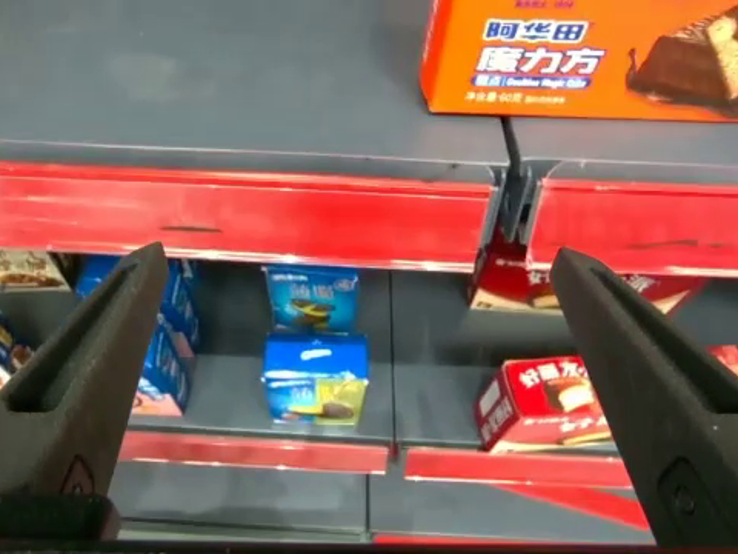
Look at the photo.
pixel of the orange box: (621,56)
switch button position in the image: Switch button not visible
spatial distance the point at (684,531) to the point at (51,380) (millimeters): 105
